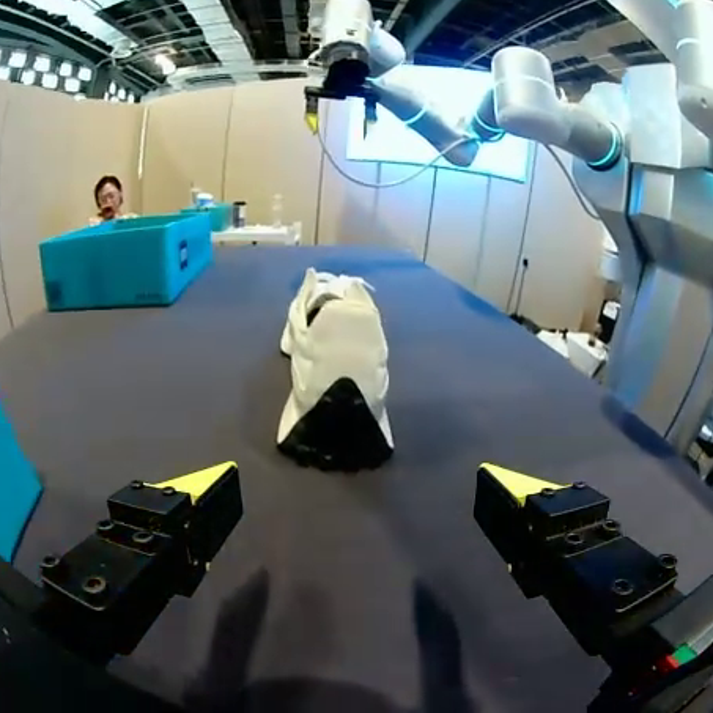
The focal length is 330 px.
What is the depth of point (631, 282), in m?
0.60
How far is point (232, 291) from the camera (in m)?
0.61
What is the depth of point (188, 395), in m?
0.30
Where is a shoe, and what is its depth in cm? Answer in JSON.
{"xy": [329, 359], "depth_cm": 21.2}
